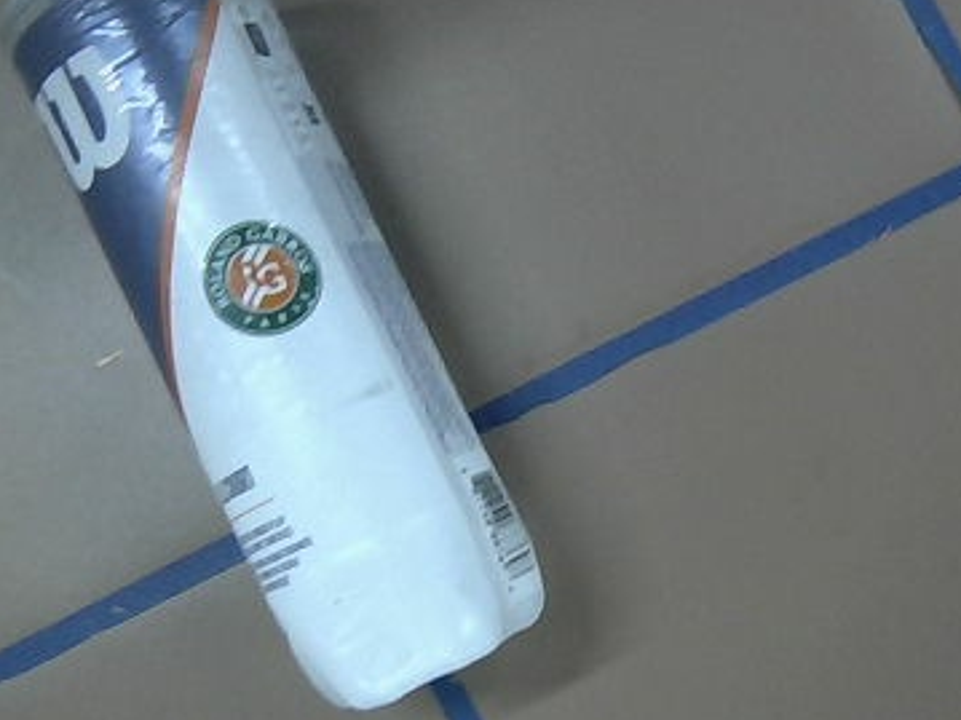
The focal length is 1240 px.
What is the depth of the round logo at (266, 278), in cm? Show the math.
Actual size ≈ 2.9 cm
Opposite edges: (204, 278), (319, 278)
Size in pixels = 319 - 204 = 115 px
Depth = focal length · actual size / size in pixels = 1240 · 2.9 / 115 = 31.3 cm
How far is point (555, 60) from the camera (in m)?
0.402
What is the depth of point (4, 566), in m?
0.396
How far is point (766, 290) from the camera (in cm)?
40.2
